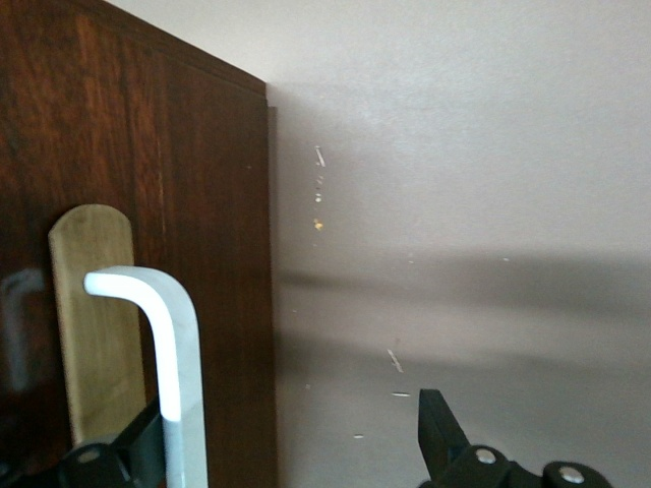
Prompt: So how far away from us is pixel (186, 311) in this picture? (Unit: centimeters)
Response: Around 12.5cm.

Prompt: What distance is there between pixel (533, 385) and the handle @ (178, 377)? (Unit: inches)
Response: Around 8.2in.

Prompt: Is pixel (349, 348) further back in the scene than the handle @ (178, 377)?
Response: Yes.

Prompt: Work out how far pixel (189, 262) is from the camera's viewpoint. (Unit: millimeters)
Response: Around 188mm.

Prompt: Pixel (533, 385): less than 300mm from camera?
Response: Yes.

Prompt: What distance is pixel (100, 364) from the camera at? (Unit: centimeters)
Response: Around 13.5cm.

